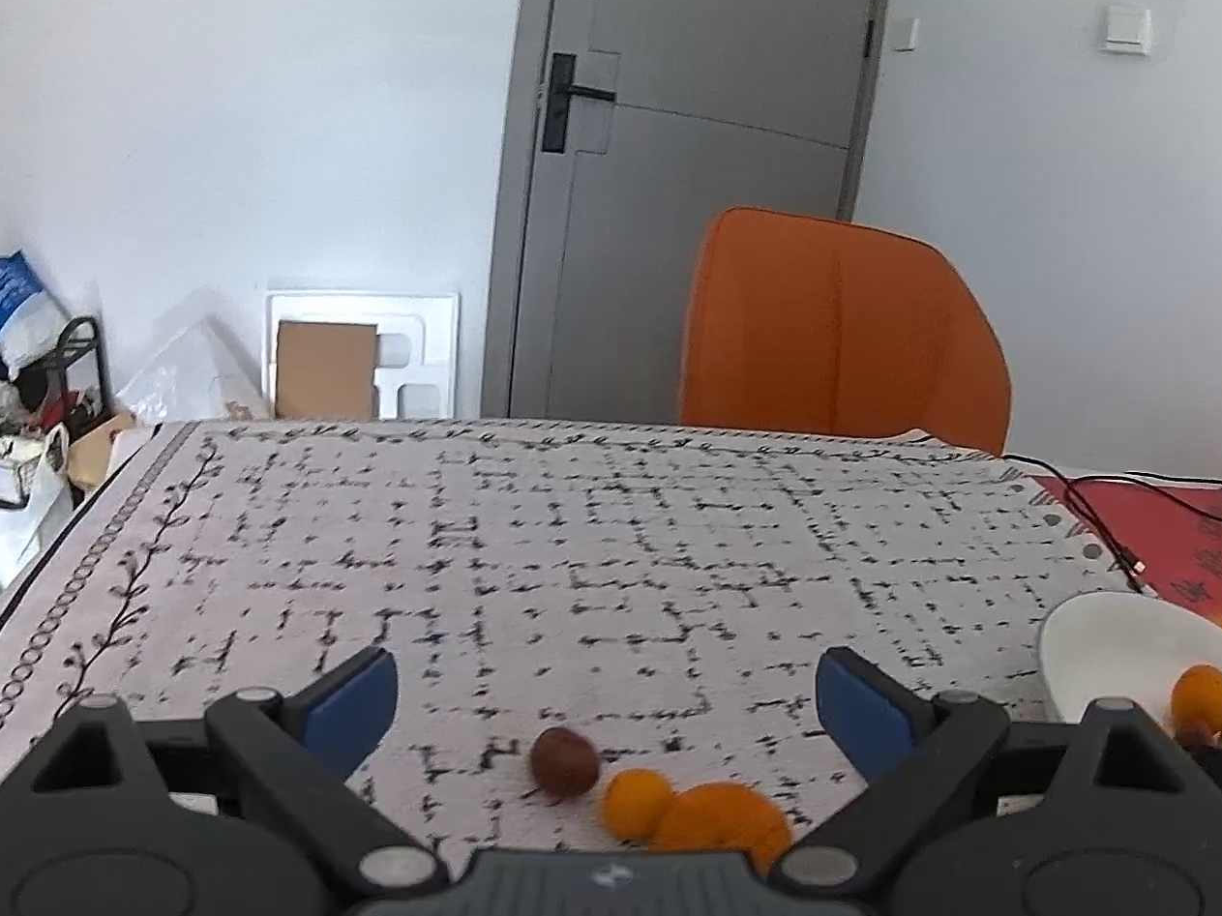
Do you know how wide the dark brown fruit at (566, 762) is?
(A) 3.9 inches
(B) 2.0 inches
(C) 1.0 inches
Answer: (C)
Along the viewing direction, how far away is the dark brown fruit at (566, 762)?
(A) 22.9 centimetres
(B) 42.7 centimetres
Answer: (A)
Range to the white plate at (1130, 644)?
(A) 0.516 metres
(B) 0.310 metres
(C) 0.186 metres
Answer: (B)
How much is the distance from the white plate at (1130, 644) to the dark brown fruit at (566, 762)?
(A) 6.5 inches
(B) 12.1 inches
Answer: (B)
